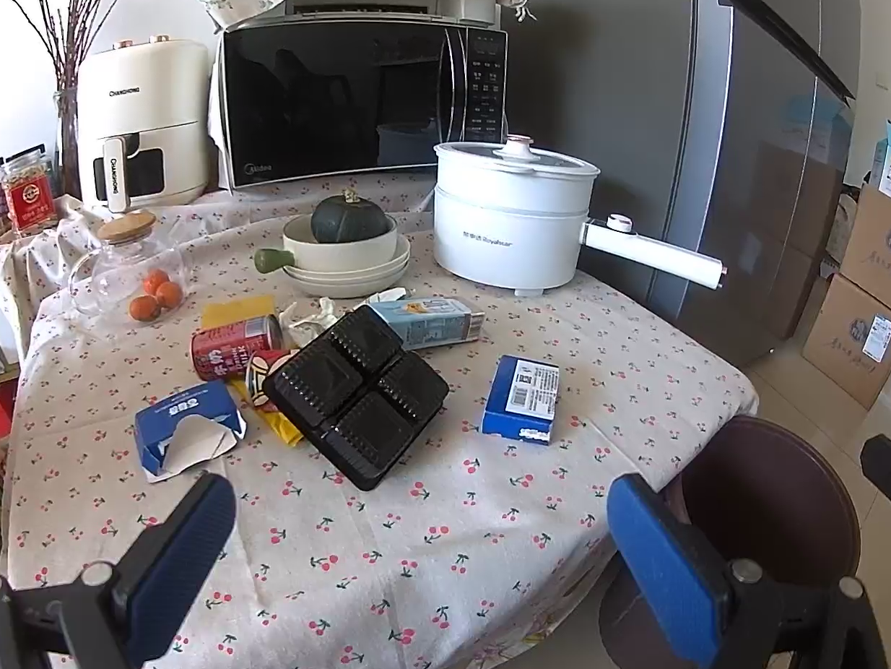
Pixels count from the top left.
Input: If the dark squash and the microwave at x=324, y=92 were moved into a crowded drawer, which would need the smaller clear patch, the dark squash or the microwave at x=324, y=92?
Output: the dark squash
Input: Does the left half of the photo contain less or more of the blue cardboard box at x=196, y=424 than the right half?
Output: more
